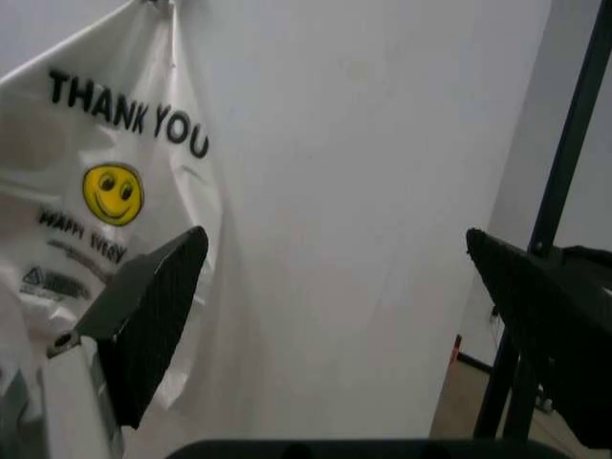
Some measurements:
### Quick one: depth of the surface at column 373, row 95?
430 mm

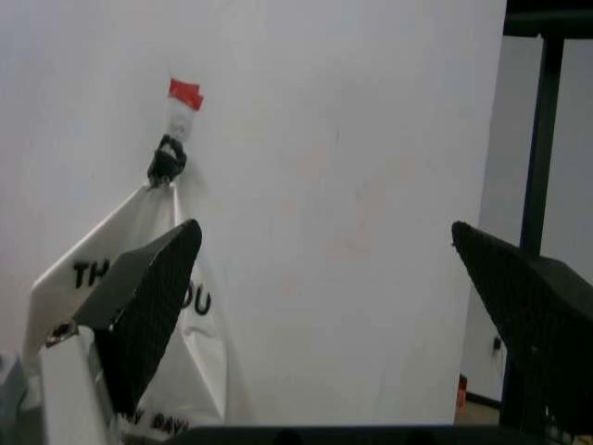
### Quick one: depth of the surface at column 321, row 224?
483 mm

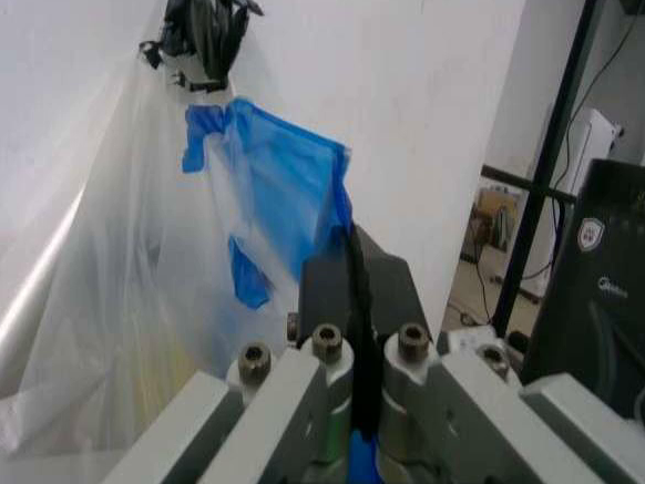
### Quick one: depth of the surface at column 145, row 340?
296 mm

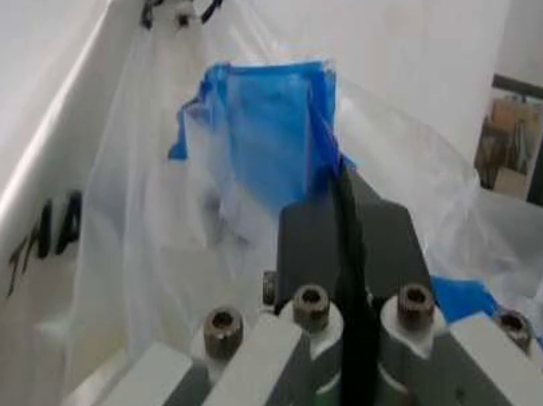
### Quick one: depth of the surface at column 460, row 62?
541 mm

